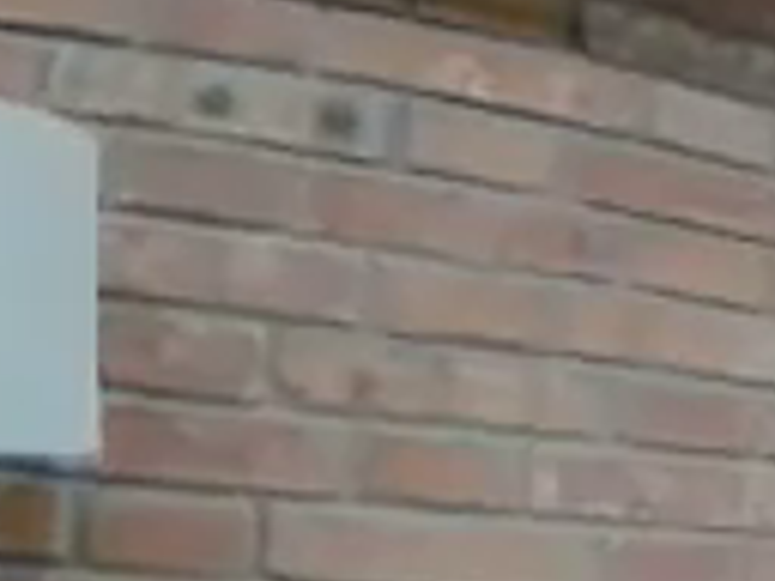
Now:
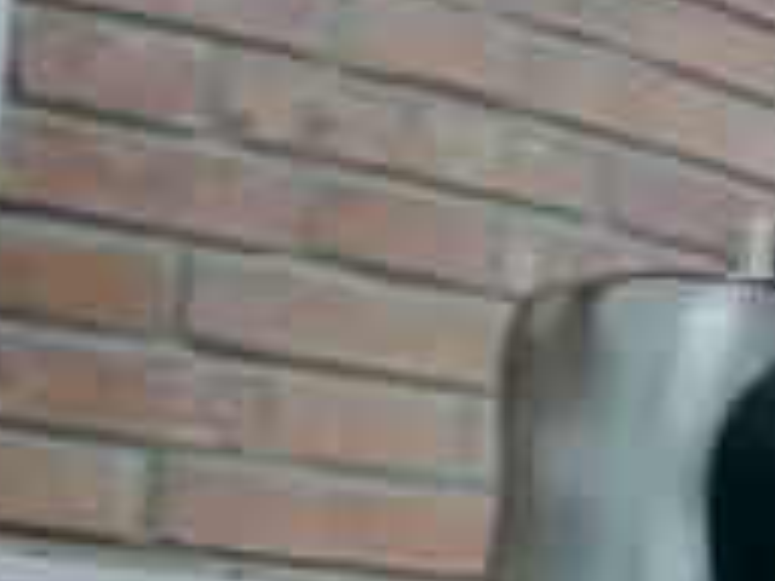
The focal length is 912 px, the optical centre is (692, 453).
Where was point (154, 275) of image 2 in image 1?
[236, 527]
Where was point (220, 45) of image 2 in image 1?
[272, 323]
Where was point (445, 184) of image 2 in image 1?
[477, 424]
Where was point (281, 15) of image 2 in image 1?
[322, 290]
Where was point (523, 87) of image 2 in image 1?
[536, 331]
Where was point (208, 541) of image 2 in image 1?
out of view
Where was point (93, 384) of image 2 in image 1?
out of view
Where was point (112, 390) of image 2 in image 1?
out of view
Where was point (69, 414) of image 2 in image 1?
out of view
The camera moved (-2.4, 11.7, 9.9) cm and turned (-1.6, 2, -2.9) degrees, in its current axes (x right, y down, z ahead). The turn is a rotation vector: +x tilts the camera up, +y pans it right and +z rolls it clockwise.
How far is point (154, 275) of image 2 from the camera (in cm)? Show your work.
Match in image 1: (236, 527)
Lens distortion: too large to triangulate
Depth by eye ≈ 46.0 cm
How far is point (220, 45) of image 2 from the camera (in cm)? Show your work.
Match in image 1: (272, 323)
Lens distortion: too large to triangulate
Depth by eye ≈ 46.4 cm
